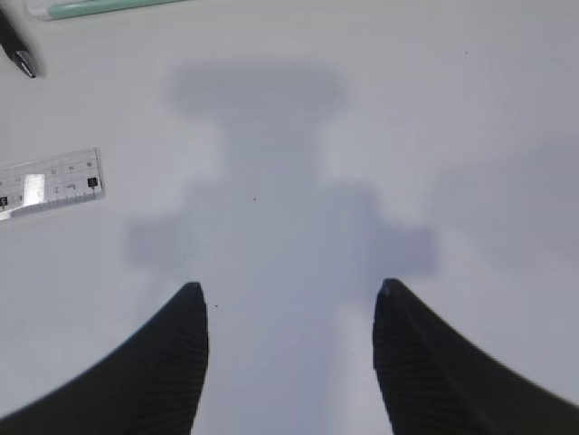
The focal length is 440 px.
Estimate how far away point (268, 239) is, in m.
0.237
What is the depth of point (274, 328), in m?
0.231
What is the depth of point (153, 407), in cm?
7.7
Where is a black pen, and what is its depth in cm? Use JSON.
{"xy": [16, 50], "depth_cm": 26.1}
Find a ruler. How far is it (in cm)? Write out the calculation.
Position in the image: (63, 180)
Edge pixels: (44, 160), (54, 208)
Apparent size = √((54 - 44)² + (208 - 160)²) = 49 px
Real size ≈ 2.9 cm
Distance from the camera = focal length × real size / apparent size = 440 × 2.9 / 49 = 26.0 cm
